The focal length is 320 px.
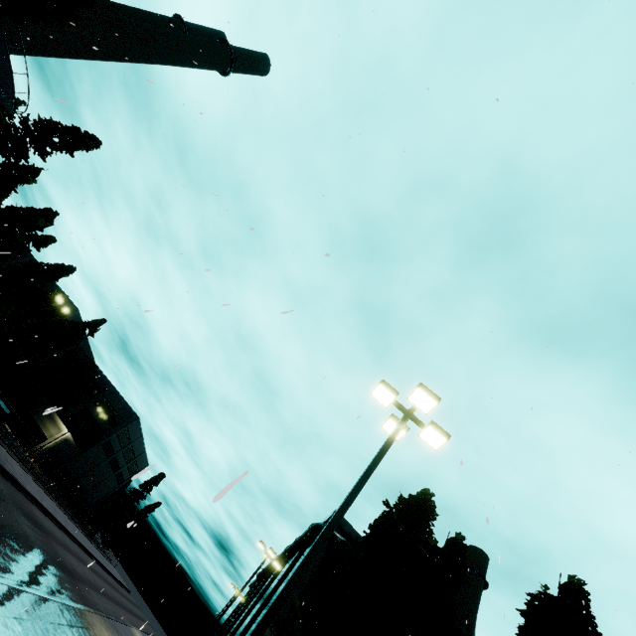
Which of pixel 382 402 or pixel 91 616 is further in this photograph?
pixel 91 616

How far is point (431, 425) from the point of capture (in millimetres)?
9008

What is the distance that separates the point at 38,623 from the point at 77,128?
114 feet

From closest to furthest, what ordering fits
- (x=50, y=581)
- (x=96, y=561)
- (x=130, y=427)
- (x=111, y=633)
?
(x=50, y=581) < (x=111, y=633) < (x=96, y=561) < (x=130, y=427)

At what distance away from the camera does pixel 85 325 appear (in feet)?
141

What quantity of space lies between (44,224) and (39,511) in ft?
127

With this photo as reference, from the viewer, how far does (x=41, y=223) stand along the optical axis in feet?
151

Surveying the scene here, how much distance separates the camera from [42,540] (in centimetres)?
2188

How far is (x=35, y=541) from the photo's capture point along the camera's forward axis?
1984 centimetres

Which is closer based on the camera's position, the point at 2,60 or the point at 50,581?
the point at 50,581

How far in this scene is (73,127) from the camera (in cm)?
2859

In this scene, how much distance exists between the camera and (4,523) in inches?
634

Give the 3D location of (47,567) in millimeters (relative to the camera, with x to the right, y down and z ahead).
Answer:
(-15754, 14540, 18500)

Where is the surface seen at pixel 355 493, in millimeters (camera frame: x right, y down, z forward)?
(864, 4068, 7375)

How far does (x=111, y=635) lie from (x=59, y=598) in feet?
34.9

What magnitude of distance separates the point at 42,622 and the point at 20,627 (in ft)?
8.86

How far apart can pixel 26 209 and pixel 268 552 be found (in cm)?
5357

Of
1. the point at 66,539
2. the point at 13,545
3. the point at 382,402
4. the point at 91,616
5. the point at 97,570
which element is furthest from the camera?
the point at 97,570

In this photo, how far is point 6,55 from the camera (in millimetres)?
25719

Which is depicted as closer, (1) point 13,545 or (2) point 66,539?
(1) point 13,545

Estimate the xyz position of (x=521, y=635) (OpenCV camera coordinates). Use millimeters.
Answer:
(7549, 11794, 11812)

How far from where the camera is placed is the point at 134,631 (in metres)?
34.6

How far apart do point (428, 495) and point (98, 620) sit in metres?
23.0
